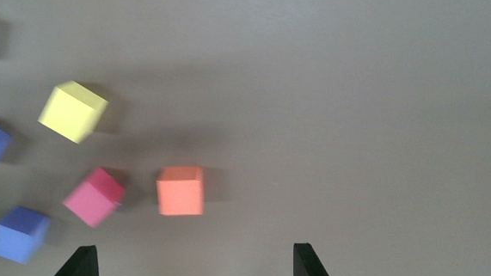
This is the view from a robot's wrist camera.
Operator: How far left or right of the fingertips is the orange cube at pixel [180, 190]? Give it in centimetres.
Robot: Left: 4.5cm.
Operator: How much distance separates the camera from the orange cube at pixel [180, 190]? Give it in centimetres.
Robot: ~52.2cm.
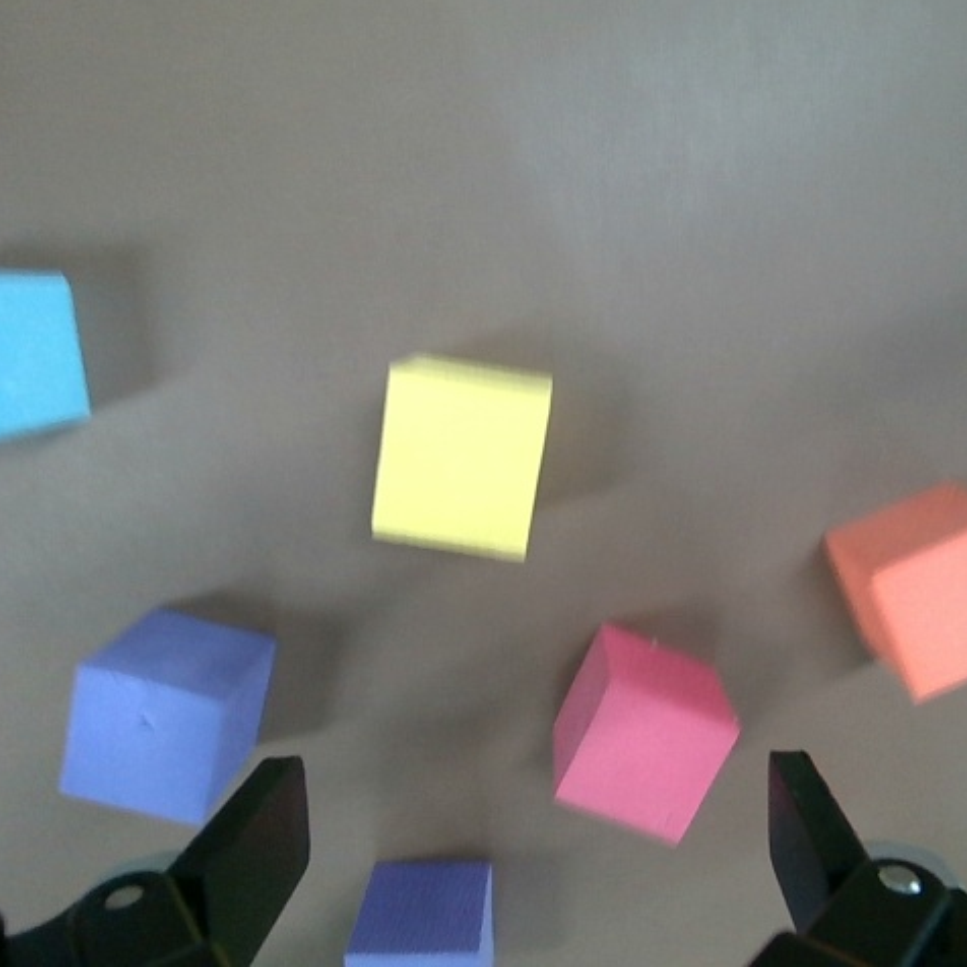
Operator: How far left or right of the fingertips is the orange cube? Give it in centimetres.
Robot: Right: 15.2cm.
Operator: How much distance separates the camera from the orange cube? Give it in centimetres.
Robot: ~31.3cm.
